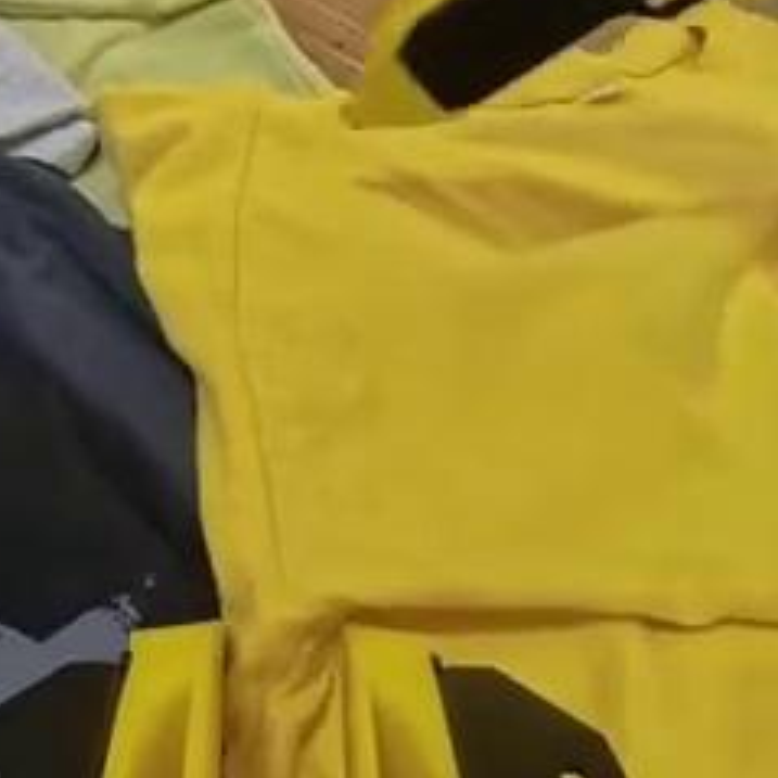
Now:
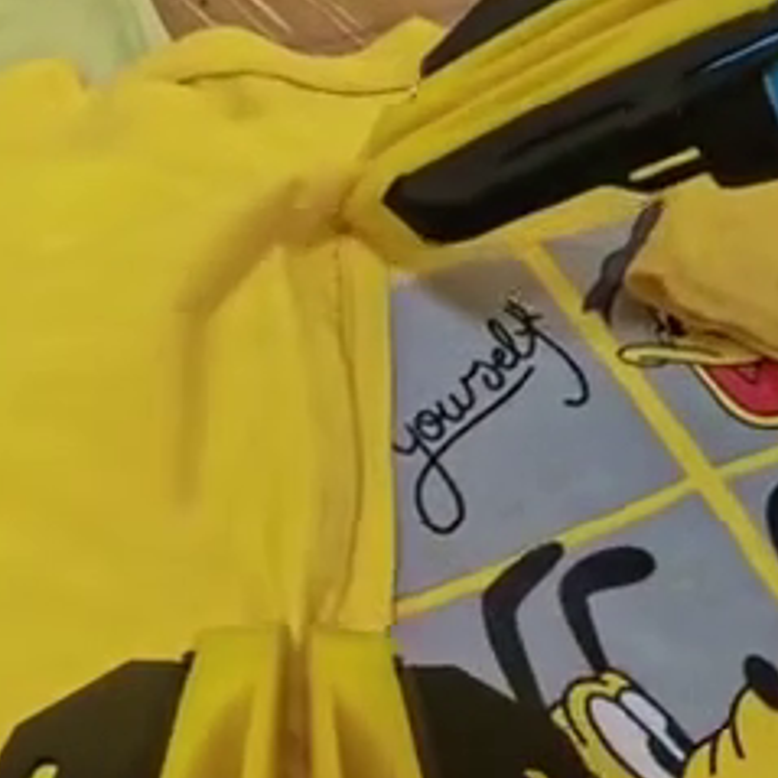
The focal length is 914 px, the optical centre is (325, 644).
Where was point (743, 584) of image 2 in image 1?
out of view
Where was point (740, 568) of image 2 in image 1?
out of view
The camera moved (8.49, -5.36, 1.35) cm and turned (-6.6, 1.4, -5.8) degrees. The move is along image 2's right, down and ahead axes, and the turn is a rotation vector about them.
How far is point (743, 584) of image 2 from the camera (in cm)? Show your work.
Same point in image 1: out of view, so can't triangulate
Depth ≈ 21.6 cm
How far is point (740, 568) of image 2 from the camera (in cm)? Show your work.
Same point in image 1: out of view, so can't triangulate
Depth ≈ 21.8 cm
